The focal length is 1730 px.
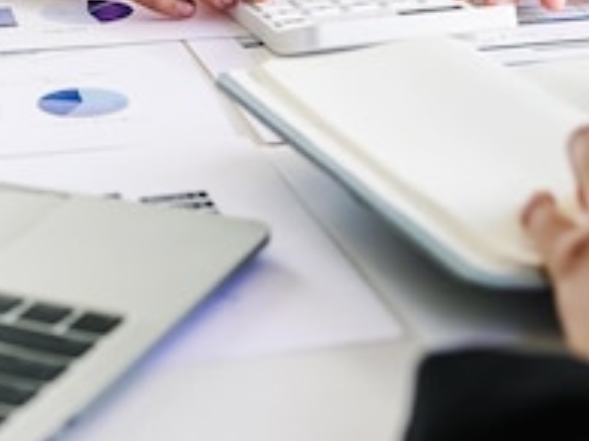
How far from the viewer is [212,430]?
598mm

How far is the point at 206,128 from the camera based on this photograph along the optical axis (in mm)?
880

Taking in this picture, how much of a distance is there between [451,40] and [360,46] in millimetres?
101

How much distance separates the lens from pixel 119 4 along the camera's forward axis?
111 centimetres

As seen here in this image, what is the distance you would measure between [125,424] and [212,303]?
10cm

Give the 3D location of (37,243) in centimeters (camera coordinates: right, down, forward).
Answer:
(-10, 1, 70)

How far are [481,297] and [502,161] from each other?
8 cm

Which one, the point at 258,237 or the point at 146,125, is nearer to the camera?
the point at 258,237

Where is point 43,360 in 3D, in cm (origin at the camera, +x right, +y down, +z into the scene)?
(-9, 5, 61)

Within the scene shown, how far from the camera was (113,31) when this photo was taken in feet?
3.44

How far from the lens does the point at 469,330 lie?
667 mm

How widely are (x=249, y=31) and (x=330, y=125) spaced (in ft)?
0.86

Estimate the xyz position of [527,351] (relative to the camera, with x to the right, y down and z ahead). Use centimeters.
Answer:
(7, 4, 50)

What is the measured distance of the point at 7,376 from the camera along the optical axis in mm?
597

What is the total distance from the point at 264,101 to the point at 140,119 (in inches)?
3.6

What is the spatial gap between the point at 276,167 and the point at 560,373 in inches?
14.3

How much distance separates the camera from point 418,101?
82cm

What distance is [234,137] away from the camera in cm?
87

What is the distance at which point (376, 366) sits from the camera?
2.10ft
